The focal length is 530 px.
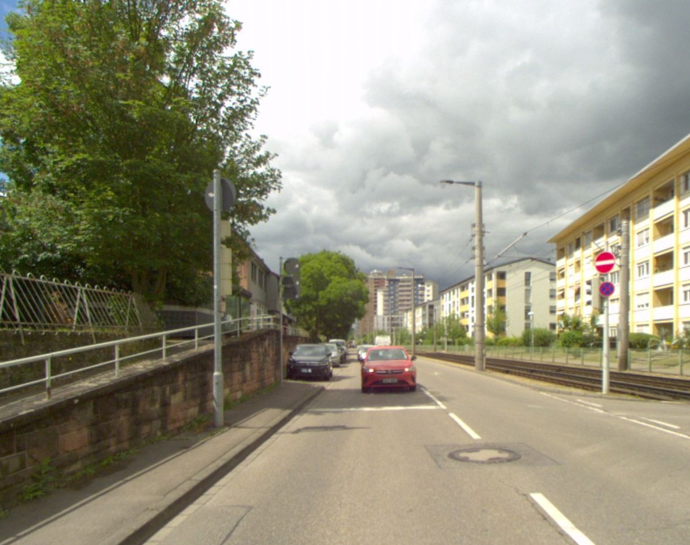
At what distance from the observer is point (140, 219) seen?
1302 cm

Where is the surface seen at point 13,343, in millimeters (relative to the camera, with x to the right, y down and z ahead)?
(-5050, 1154, 8493)

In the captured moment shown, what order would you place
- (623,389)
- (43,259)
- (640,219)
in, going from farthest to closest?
1. (640,219)
2. (43,259)
3. (623,389)

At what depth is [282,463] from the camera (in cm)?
722

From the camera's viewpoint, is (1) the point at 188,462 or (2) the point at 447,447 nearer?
(1) the point at 188,462

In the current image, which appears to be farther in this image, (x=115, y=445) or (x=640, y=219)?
(x=640, y=219)

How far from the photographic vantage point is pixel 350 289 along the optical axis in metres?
44.2

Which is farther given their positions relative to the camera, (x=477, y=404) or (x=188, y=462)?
(x=477, y=404)

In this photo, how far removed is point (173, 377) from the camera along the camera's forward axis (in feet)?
27.2

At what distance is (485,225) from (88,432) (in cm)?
2393

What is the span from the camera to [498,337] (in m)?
76.2

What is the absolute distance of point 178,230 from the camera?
1270 centimetres

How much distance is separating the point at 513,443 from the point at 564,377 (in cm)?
1641

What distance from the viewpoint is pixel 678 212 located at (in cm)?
3740

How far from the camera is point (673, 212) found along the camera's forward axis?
126 feet

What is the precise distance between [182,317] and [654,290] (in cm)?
3629

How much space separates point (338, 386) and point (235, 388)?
8.20 meters

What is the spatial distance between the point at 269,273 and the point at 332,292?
25.6ft

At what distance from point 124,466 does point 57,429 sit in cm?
156

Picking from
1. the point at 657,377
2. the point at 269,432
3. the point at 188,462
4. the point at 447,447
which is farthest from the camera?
the point at 657,377

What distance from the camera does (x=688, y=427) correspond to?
8.91 meters

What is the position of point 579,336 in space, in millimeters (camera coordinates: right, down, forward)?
(21585, 5923, 46683)

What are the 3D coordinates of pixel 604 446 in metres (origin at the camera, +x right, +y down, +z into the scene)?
(4.01, 2.66, 7.57)
